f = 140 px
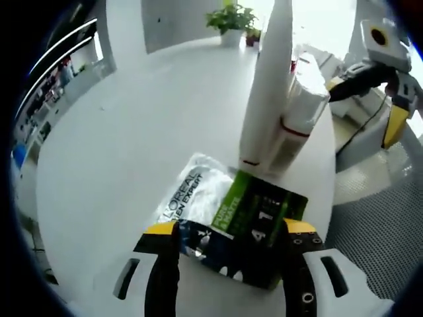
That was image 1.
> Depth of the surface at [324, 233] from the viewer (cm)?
12.9 cm
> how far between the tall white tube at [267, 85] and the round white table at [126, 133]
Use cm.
25.6 cm
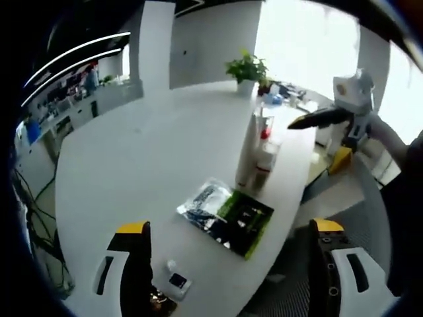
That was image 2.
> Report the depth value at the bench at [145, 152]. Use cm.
37.9 cm
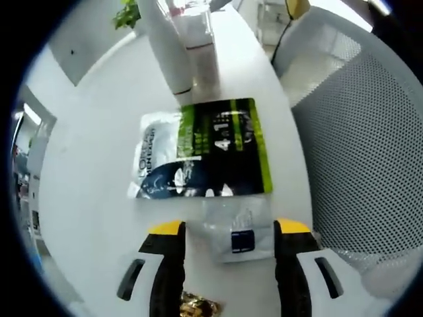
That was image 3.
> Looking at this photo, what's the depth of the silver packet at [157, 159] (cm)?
15.0 cm
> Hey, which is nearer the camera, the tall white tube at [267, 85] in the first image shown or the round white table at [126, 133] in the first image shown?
The tall white tube
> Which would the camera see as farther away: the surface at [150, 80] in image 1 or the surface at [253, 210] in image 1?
The surface at [150, 80] in image 1
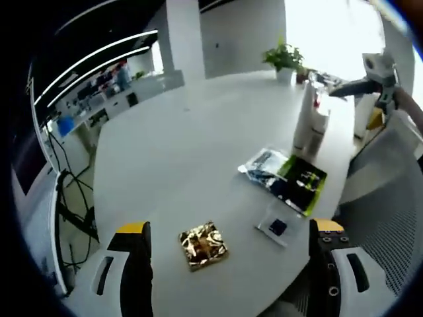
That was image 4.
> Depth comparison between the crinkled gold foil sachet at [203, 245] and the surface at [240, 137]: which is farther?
The surface at [240, 137]
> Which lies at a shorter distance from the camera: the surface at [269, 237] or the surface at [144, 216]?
The surface at [269, 237]
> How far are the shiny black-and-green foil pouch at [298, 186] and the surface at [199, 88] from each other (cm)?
86.6 cm
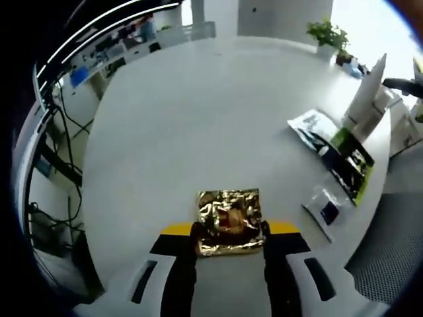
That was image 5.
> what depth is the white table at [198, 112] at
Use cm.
20.6 cm
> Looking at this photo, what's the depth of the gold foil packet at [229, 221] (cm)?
11.8 cm
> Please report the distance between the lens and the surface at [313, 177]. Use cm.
14.3 cm
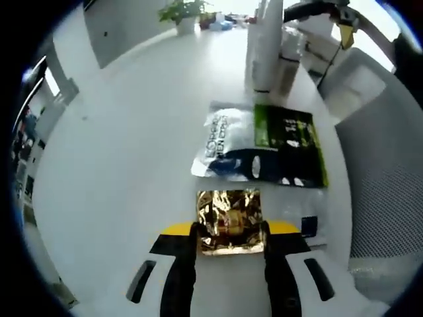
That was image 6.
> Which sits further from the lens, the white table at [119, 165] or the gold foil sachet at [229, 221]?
The white table
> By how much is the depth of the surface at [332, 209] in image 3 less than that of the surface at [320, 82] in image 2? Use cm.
140.1 cm
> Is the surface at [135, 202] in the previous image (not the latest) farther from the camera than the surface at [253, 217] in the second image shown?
No
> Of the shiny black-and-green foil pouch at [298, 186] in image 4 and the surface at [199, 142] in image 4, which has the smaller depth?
The shiny black-and-green foil pouch at [298, 186] in image 4
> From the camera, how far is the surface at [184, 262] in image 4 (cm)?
15.9 cm
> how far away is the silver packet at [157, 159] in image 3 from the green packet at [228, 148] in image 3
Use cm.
8.3 cm
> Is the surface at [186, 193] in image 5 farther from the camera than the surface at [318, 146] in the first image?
No
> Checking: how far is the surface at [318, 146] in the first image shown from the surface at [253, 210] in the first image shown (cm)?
16.6 cm
